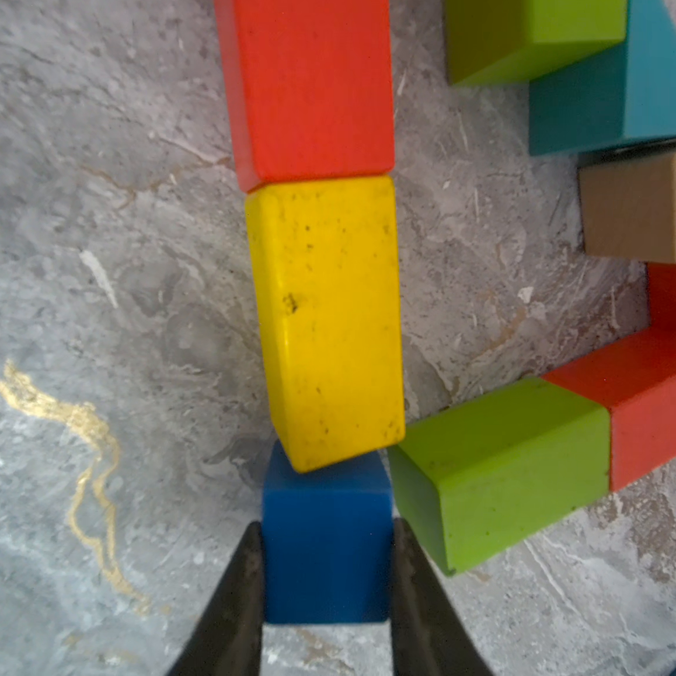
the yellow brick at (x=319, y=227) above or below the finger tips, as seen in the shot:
Above
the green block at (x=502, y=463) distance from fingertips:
52 mm
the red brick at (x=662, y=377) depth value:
128 mm
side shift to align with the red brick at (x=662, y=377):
Right: 108 mm
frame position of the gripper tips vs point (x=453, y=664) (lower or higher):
Higher
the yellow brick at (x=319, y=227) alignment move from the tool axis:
Left: 3 mm, up: 68 mm
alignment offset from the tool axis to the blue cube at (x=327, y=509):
Left: 1 mm, up: 14 mm
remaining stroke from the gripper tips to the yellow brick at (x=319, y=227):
16 mm
